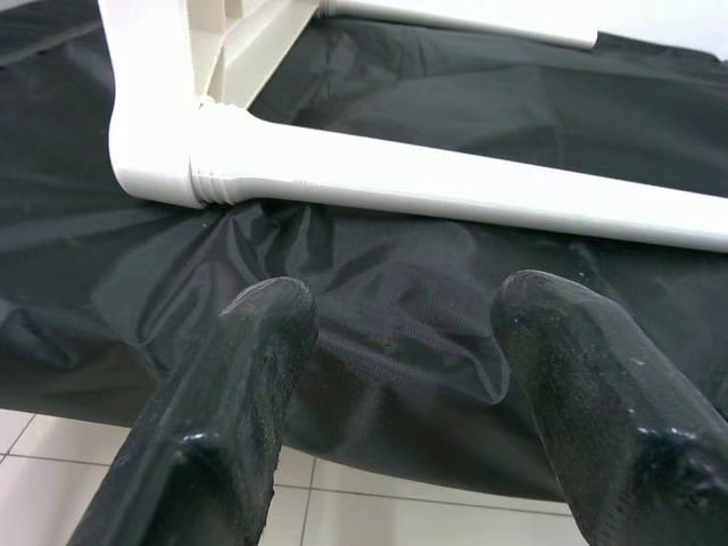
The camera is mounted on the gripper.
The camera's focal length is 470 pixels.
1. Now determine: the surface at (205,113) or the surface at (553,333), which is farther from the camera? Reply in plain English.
Of the pair the surface at (205,113) and the surface at (553,333), the one farther out is the surface at (205,113).
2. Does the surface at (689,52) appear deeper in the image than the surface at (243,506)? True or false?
True.
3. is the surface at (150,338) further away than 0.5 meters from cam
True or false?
False.
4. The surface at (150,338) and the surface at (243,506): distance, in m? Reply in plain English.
The distance of the surface at (150,338) from the surface at (243,506) is about 0.150 meters.
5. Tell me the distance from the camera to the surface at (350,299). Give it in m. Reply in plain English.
Relative to the camera, the surface at (350,299) sits at a depth of 0.215 meters.
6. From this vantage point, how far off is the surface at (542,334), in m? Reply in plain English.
The scene depth at the surface at (542,334) is 0.079 meters.
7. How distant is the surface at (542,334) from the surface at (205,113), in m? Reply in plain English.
The distance from the surface at (205,113) to the surface at (542,334) is 0.204 meters.
